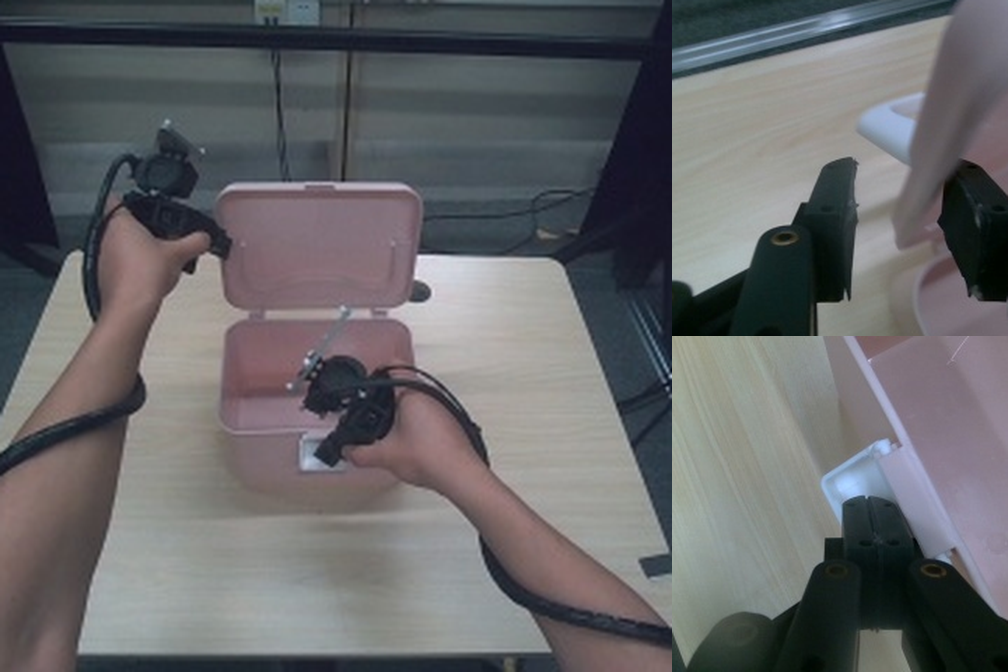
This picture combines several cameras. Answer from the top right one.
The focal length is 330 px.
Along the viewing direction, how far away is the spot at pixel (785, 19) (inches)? Approximately 49.1 inches.
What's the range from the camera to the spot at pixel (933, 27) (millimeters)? Roughly 403 millimeters.
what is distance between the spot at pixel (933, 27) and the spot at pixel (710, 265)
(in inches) Looks like 14.5 inches.
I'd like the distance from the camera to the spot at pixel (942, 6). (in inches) About 50.7 inches from the camera.
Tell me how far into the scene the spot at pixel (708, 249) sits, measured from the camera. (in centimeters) The depth is 30.7 centimeters.
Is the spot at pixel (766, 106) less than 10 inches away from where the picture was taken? No.
